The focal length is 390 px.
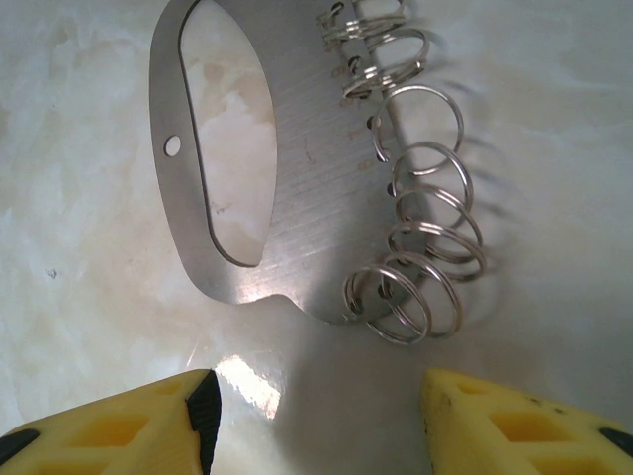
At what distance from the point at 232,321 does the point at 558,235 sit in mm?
90

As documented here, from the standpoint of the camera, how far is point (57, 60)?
6.90 inches

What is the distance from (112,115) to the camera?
15.5 cm

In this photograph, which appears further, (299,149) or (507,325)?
(299,149)

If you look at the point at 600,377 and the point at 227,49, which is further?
the point at 227,49

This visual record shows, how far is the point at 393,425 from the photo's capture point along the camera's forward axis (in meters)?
0.097

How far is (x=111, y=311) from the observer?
0.140 meters

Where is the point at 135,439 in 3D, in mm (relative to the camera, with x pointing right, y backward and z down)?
(-29, -62, 32)

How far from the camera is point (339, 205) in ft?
0.361

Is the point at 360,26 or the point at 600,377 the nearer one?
the point at 600,377

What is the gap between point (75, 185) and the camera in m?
0.158

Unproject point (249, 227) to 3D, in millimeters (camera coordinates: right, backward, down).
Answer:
(-21, -122, -5)

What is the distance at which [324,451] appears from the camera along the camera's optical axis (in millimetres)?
102

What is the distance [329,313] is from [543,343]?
51 millimetres

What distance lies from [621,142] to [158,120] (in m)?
0.142

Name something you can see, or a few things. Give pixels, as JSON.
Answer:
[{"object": "keyring", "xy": [307, 188]}]

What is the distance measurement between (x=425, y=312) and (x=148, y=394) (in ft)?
0.213

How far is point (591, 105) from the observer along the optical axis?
90 millimetres
